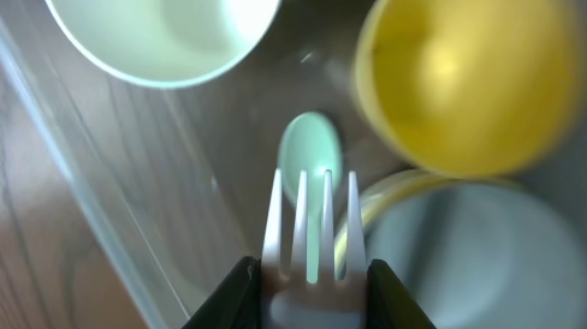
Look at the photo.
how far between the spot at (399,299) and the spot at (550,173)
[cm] 21.0
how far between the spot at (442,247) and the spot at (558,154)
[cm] 9.5
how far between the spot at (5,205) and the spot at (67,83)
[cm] 8.1
